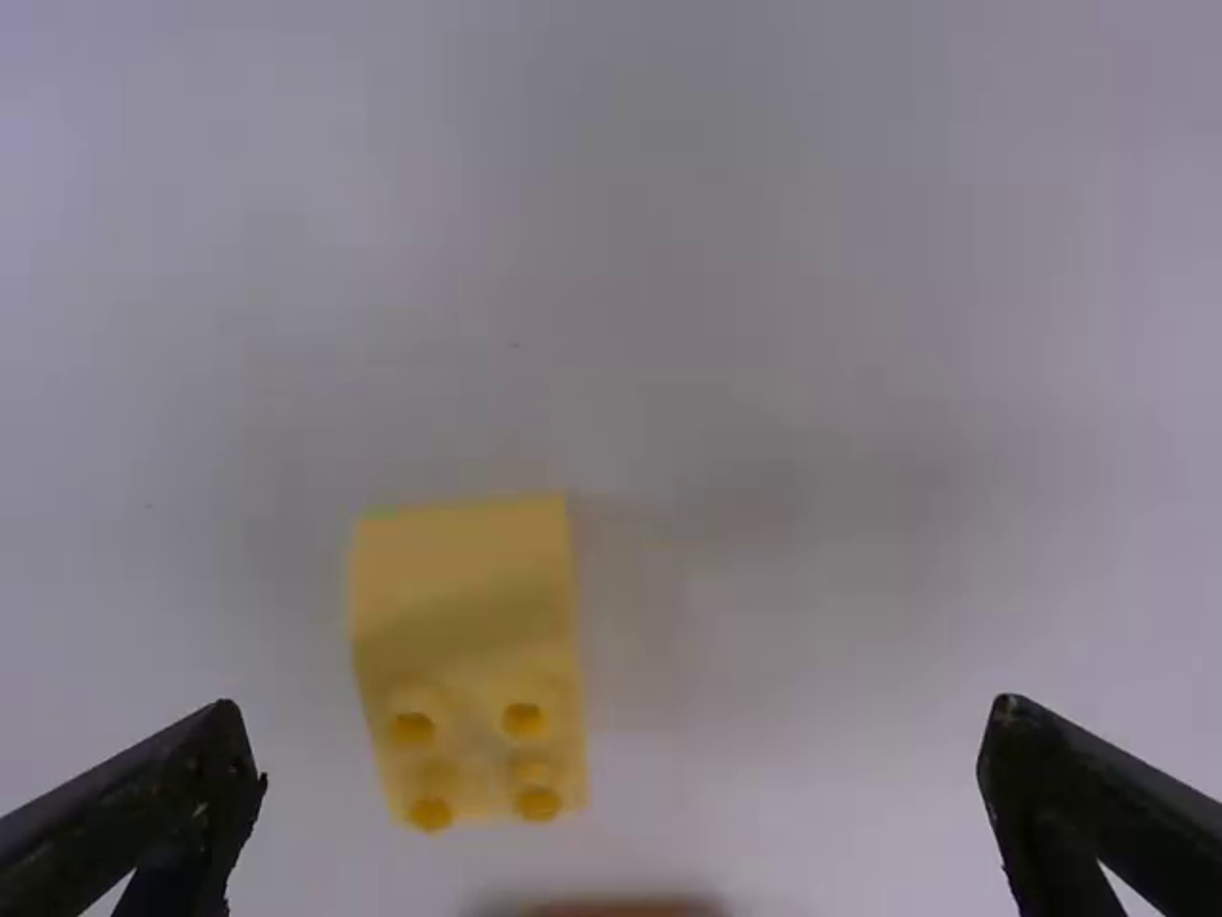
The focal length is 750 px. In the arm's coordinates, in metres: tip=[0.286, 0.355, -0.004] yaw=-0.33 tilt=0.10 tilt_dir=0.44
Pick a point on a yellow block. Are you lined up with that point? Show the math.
Yellow block: at (463, 652)
Where the gripper would land: (605, 608)
Offset right in the image ≈ -0.020 m
Offset up in the image ≈ 0.009 m, after correcting for the viewing angle (in raw pixels, the point is below the landing spot)
Image right, in the arm's axes = (cos(yaw), sin(yaw)) = (cos(-0.33), sin(-0.33)) = (0.946, -0.324)
Image up, in the arm's axes = (-sin(yaw), cos(yaw)) = (0.324, 0.946)
Move = offset right * image right + offset up * image up = -0.020 * (0.946, -0.324) + 0.009 * (0.324, 0.946) = (-0.016, 0.015) m
New position = tip + move = (0.286, 0.355) + (-0.016, 0.015) = (0.270, 0.370) m
Length of the move = sqrt((-0.016)^2 + 0.015^2) = 0.022 m
Lined up (within 0.02 m)? 0.022 >= 0.02, so no
